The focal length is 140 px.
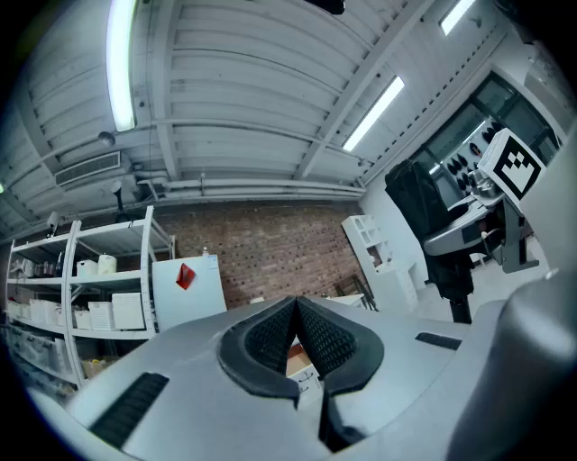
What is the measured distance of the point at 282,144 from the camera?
1.736 meters

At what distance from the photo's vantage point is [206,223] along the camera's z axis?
1622mm

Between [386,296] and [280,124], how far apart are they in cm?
294.4

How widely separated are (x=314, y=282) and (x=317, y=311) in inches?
75.71

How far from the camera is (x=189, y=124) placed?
1054 mm

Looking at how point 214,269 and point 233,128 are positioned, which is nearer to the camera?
point 214,269

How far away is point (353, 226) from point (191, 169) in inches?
107.07

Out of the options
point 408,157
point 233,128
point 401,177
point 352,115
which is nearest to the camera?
point 401,177

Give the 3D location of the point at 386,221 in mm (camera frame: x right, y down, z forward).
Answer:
(2075, -185, 2662)

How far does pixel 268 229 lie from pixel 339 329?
1932mm

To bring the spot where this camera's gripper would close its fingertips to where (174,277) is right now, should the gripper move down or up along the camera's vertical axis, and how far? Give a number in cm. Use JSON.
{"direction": "down", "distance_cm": 28.3}

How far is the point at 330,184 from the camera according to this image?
2.349 m

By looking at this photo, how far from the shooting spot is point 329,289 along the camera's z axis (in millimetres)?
1892

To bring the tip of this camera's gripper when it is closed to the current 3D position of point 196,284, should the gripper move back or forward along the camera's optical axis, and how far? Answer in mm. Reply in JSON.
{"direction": "forward", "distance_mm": 708}

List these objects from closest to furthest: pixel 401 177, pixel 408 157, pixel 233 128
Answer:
pixel 401 177 → pixel 233 128 → pixel 408 157

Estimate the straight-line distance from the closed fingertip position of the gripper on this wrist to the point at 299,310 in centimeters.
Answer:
1.6

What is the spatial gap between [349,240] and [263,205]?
67.54 inches

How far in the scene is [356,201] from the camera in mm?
3332

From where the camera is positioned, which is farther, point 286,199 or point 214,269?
point 286,199

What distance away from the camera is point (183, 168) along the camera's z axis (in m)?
1.475

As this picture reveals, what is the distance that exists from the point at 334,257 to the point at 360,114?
2.255m

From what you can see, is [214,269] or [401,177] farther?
[214,269]

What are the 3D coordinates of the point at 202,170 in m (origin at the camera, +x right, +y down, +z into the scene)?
(-1.258, -0.843, 1.636)

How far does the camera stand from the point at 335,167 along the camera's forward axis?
8.164ft

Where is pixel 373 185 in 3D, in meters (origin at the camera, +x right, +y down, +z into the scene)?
(1.936, -1.056, 2.878)

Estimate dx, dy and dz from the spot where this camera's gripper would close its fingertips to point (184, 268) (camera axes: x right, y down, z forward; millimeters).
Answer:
(-785, 226, 712)

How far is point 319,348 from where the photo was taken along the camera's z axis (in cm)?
7.4
